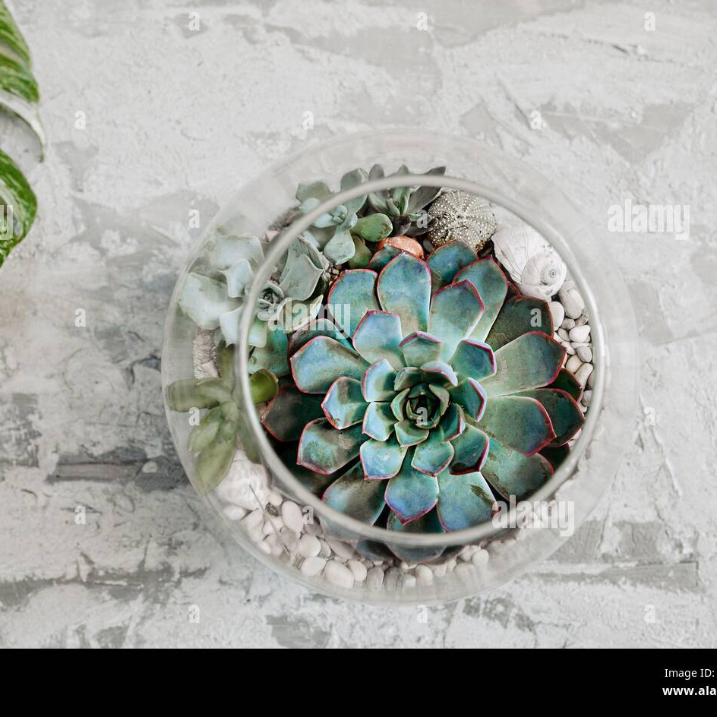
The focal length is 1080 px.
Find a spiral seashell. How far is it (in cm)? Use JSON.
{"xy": [529, 260], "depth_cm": 47.1}
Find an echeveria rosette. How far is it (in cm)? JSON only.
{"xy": [424, 393], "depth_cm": 43.7}
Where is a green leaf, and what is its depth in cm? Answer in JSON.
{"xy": [197, 393], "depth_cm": 47.5}
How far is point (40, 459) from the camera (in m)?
0.586
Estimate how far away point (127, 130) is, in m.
0.590
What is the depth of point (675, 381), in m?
0.595
